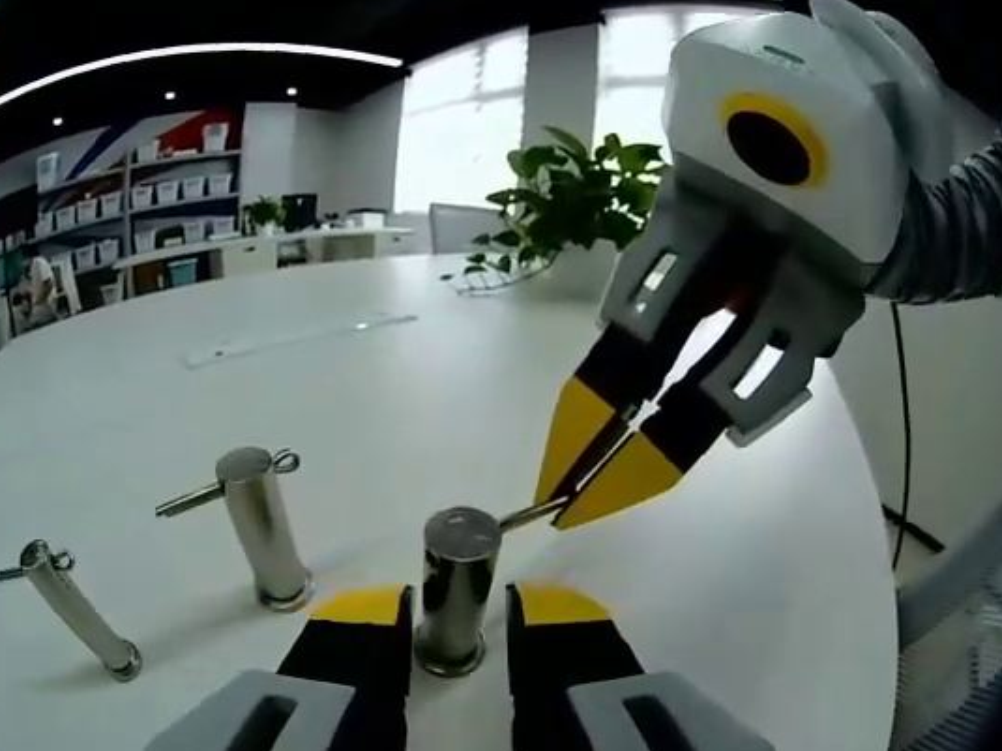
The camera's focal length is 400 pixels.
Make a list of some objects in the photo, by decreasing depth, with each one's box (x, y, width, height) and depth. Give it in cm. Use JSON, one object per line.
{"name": "white storage bin", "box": [210, 215, 26, 23], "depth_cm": 393.4}
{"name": "white storage bin", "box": [182, 176, 24, 24], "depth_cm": 346.9}
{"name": "white storage bin", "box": [202, 124, 26, 28], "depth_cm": 342.7}
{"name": "green potted plant", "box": [243, 197, 42, 39], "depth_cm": 270.6}
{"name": "office chair", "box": [429, 204, 75, 51], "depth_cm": 153.9}
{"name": "green potted plant", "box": [461, 127, 206, 169], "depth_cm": 64.8}

